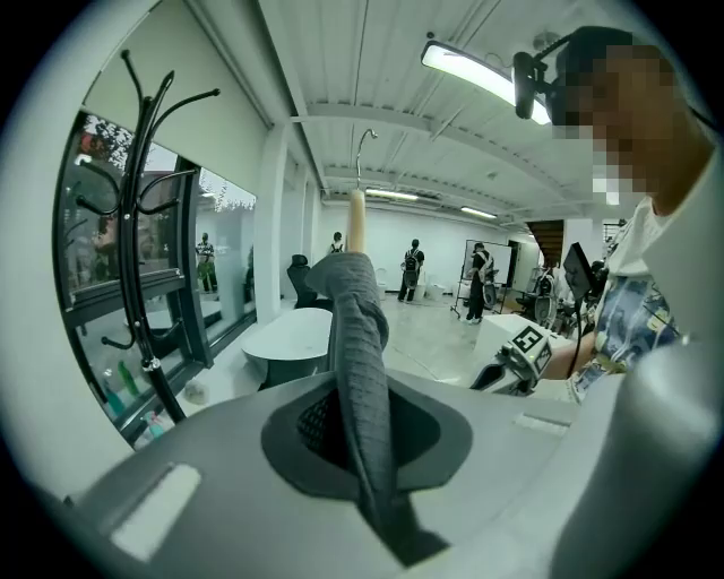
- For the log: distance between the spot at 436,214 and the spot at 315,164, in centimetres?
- 339.7 cm
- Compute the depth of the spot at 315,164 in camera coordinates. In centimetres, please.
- 271.1 cm
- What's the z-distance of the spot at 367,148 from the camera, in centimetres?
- 224.6 cm
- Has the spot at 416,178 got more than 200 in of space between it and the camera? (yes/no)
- No
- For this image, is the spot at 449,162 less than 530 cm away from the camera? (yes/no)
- Yes
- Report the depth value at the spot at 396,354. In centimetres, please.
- 206.2 cm
